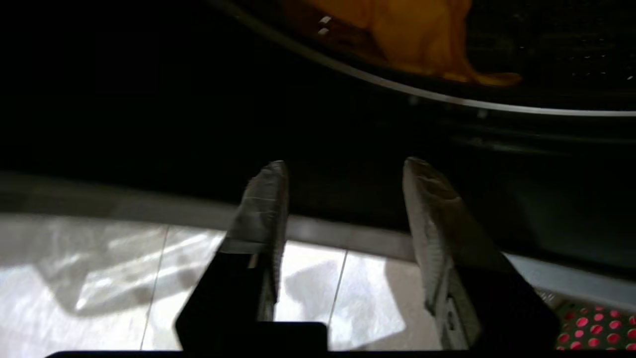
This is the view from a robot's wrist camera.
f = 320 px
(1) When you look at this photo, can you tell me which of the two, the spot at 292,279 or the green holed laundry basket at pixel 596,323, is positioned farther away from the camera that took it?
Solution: That would be the spot at 292,279.
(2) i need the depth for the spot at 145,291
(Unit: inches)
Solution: It's roughly 23.7 inches from the lens.
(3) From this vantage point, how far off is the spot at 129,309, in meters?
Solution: 0.606 meters from the camera.
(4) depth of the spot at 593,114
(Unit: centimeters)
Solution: Looks like 21.6 centimeters.
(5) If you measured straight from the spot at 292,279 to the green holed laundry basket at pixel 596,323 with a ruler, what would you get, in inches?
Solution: The distance is about 18.1 inches.
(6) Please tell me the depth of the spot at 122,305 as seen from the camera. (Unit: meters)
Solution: Depth: 0.606 meters.
